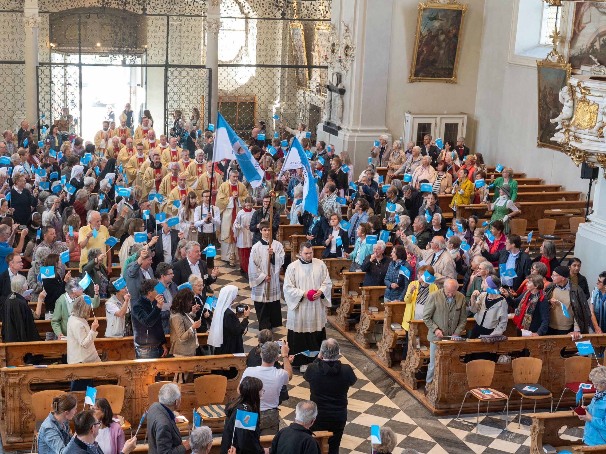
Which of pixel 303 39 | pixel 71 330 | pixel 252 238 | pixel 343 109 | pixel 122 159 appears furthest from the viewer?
pixel 303 39

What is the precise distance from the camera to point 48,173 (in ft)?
45.0

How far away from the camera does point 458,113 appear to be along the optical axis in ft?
64.2

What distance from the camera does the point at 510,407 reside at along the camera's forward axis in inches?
346

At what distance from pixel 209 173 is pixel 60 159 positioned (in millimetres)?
3288

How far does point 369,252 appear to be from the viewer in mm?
10339

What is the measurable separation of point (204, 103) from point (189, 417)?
14703 millimetres

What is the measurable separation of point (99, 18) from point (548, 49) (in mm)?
13936

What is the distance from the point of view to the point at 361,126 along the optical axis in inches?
739

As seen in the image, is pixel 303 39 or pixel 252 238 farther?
pixel 303 39

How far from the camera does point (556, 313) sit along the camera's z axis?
29.8 feet

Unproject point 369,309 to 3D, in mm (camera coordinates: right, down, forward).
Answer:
(877, 1096, 10120)

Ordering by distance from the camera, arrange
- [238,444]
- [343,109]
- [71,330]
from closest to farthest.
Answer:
[238,444] < [71,330] < [343,109]

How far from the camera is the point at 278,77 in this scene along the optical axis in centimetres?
2537

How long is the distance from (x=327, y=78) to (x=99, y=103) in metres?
9.40

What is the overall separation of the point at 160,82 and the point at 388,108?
9.20 metres

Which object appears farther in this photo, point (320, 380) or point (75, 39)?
point (75, 39)

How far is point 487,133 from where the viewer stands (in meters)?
19.1

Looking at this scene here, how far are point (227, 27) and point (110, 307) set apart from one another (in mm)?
18380

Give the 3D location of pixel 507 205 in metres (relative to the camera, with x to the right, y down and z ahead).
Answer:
(3.35, -0.36, 12.57)

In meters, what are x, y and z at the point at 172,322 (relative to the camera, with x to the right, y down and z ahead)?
(-1.33, 0.98, 7.79)

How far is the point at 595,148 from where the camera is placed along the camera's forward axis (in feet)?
31.4

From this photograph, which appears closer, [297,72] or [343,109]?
[343,109]
